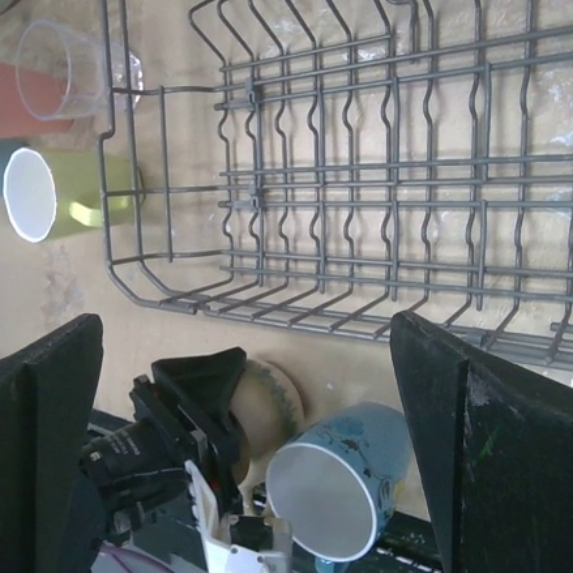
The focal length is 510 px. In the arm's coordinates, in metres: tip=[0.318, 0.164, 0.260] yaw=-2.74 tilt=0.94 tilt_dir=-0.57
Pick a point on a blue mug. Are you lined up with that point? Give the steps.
Blue mug: pixel (334, 480)
Spot straight below the gripper: (471, 242)
Offset right in the image ~ -0.063 m
Offset up in the image ~ -0.163 m
Image right, in the arm's axes = (cos(yaw), sin(yaw)) = (cos(-2.74), sin(-2.74)) = (-0.920, -0.391)
Image up, in the arm's axes = (-sin(yaw), cos(yaw)) = (0.391, -0.920)
Move = offset right * image right + offset up * image up = -0.063 * (-0.920, -0.391) + (-0.163) * (0.391, -0.920) = (-0.006, 0.175) m
Goal = tip + move = (0.318, 0.164) + (-0.006, 0.175) = (0.312, 0.339) m
Length of the move = sqrt((-0.006)**2 + 0.175**2) = 0.175 m
Lined up (within 0.02 m)? 0.175 >= 0.02, so no
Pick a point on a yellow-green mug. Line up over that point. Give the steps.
Yellow-green mug: pixel (50, 184)
Spot straight below the gripper: (471, 242)
Offset right in the image ~ -0.343 m
Offset up in the image ~ 0.040 m
Image right, in the arm's axes = (cos(yaw), sin(yaw)) = (cos(-2.74), sin(-2.74)) = (-0.920, -0.391)
Image up, in the arm's axes = (-sin(yaw), cos(yaw)) = (0.391, -0.920)
Move = offset right * image right + offset up * image up = -0.343 * (-0.920, -0.391) + 0.040 * (0.391, -0.920) = (0.331, 0.097) m
Goal = tip + move = (0.318, 0.164) + (0.331, 0.097) = (0.649, 0.261) m
Length of the move = sqrt(0.331**2 + 0.097**2) = 0.345 m
Already lined up (within 0.02 m)? 0.345 >= 0.02, so no
